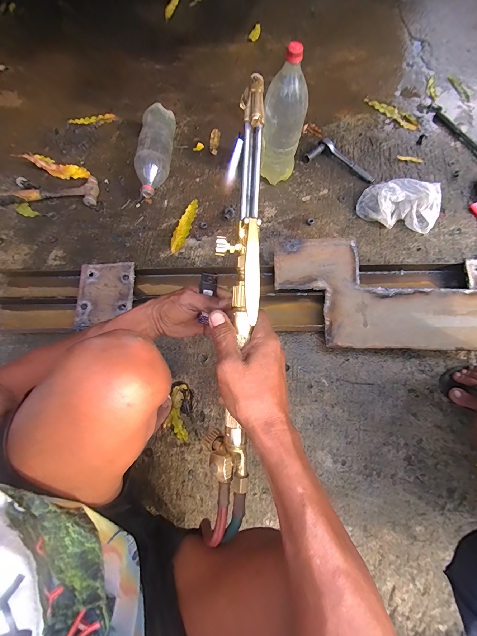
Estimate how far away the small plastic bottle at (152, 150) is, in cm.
78.9
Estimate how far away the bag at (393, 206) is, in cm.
69.5
